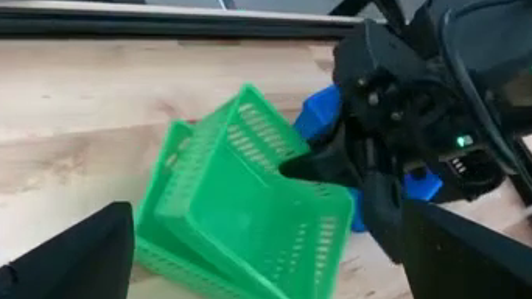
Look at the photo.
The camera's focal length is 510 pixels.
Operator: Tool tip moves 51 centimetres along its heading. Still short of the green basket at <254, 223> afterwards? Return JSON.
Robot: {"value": false}
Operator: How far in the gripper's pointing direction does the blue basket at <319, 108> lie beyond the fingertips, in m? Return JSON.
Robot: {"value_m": 0.370}
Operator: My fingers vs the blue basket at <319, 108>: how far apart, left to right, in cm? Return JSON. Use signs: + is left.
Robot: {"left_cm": -8.5}
